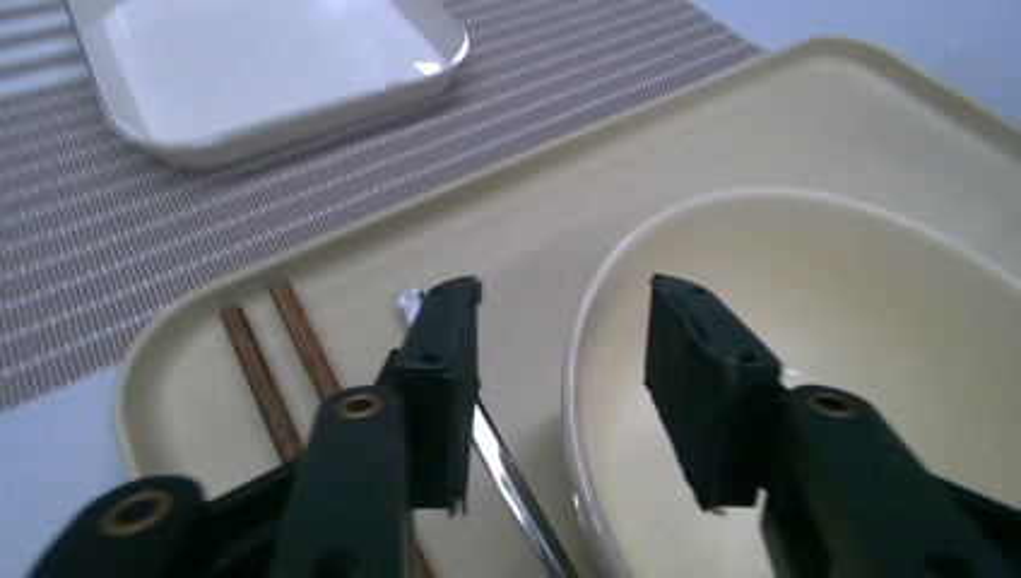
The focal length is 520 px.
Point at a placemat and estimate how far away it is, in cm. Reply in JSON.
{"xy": [126, 227], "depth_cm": 18.8}
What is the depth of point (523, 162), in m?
0.207
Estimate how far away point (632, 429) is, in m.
0.162
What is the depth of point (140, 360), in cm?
14.9
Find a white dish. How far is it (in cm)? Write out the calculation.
Location: (232, 78)
Opposite edges: (97, 83), (449, 83)
Span in pixels = 449 - 97 = 352 px
True span ~ 15.1 cm
Distance from the camera = focal length * true span / span in pixels = 520 * 15.1 / 352 = 22.3 cm
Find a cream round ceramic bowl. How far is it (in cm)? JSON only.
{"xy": [880, 309], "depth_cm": 16.6}
